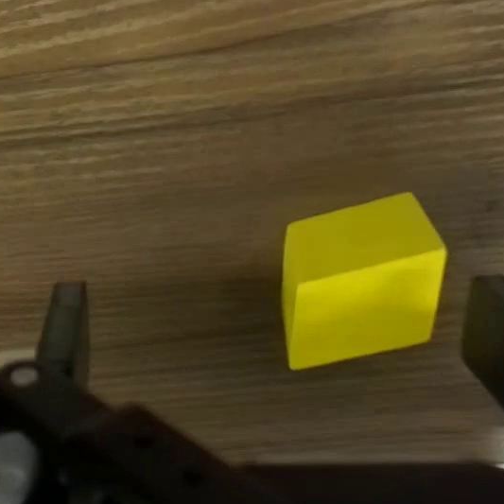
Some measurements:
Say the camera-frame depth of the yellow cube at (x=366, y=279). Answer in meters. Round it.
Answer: 0.23 m
